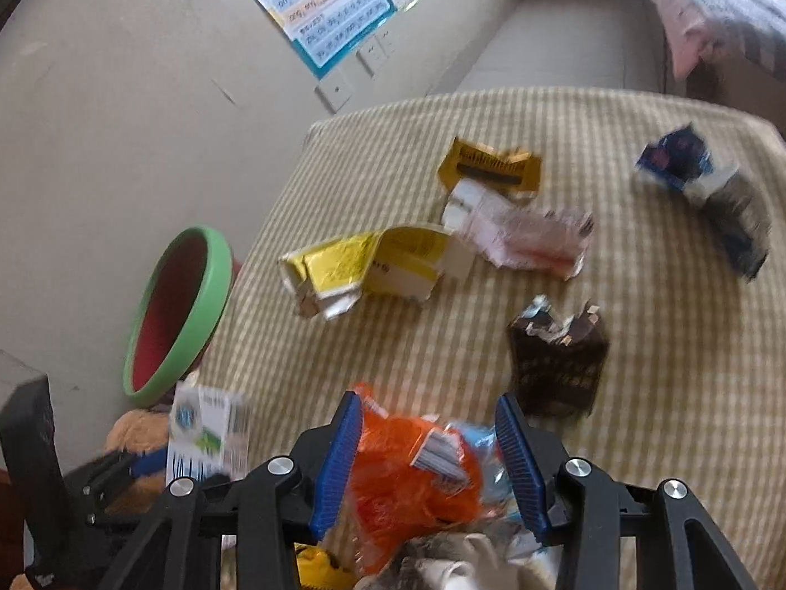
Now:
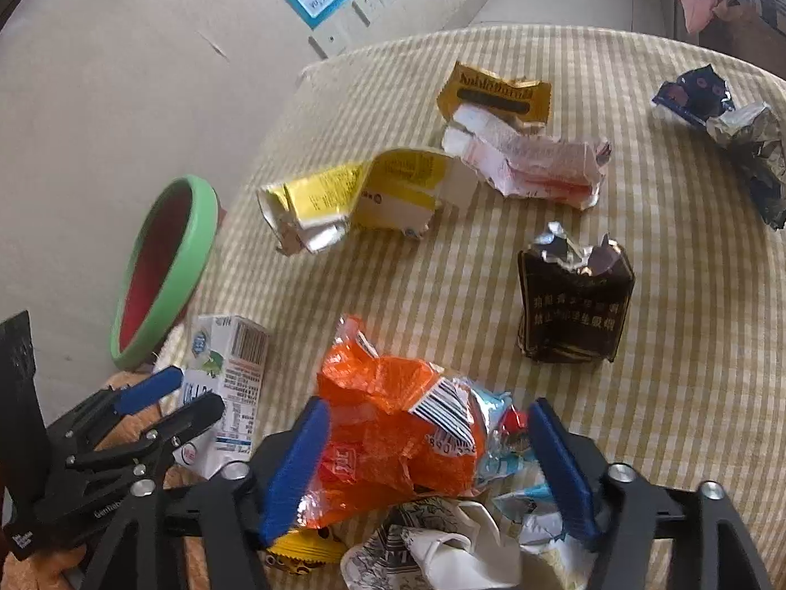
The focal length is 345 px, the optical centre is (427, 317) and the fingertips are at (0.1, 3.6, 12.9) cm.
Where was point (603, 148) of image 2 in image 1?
[585, 223]
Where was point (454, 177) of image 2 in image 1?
[453, 252]
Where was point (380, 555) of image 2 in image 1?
[391, 584]
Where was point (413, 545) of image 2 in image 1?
[426, 573]
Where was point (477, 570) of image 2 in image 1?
out of view
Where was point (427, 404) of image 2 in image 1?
[427, 452]
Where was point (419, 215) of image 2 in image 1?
[422, 284]
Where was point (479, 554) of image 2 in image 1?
[480, 577]
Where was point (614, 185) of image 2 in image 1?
[598, 251]
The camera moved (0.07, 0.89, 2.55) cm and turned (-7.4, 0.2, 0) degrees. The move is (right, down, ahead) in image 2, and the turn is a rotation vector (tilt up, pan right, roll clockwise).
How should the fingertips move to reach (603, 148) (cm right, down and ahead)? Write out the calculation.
Same point in image 1: (585, 223)
Lens distortion: too large to triangulate
Depth: about 14.5 cm
Right of the camera: about 9.1 cm
Down from the camera: about -8.7 cm
From the fingertips = (right, down, depth) - fingertips = (9.1, -8.7, 14.5) - (0.1, 3.6, 12.9) = (9.0, -12.3, 1.6) cm
If I closed now, would that point be between the fingertips? no
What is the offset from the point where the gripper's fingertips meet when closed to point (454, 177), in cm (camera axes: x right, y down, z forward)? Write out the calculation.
Same point in image 1: (453, 252)
Lens distortion: too large to triangulate
Depth: about 16.9 cm
Right of the camera: about 1.4 cm
Down from the camera: about -7.3 cm
From the fingertips = (right, down, depth) - fingertips = (1.4, -7.3, 16.9) - (0.1, 3.6, 12.9) = (1.3, -10.9, 4.0) cm
If I closed now, would that point be between the fingertips? no
